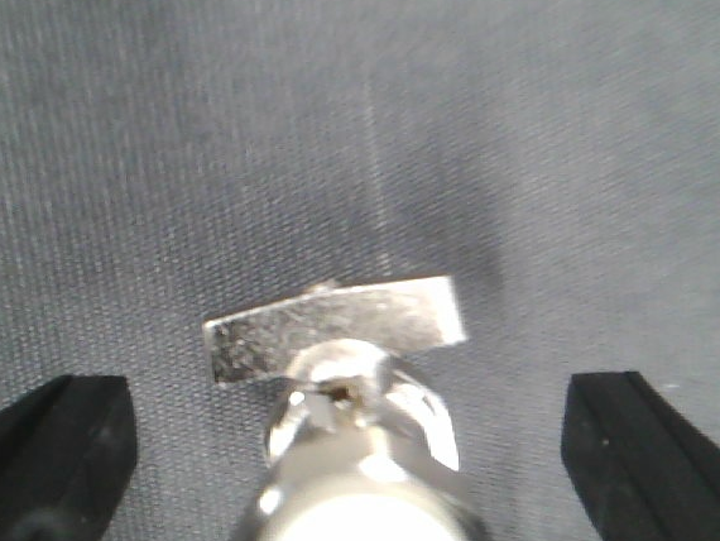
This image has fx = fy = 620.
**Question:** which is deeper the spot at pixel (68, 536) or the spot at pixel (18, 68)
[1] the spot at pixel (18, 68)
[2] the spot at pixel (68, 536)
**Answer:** 1

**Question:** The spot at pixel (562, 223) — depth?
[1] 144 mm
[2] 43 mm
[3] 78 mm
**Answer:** 1

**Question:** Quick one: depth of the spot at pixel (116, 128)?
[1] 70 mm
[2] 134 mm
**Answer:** 2

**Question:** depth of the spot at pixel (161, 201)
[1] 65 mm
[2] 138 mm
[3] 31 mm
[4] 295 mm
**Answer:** 2

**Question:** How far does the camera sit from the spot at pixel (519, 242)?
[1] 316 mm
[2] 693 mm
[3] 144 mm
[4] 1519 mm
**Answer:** 3

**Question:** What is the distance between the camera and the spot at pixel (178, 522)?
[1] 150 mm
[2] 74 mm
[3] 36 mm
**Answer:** 1

